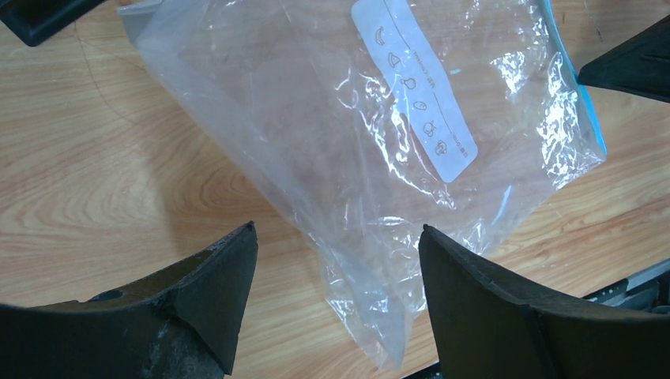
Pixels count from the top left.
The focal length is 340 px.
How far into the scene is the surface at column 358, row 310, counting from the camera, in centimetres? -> 22.6 centimetres
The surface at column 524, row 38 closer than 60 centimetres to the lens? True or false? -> True
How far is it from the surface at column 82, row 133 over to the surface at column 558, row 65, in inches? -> 12.2 inches
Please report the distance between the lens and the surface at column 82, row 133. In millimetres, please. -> 156 millimetres
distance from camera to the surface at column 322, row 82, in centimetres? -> 19.3 centimetres
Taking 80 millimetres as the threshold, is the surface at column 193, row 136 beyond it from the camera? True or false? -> True
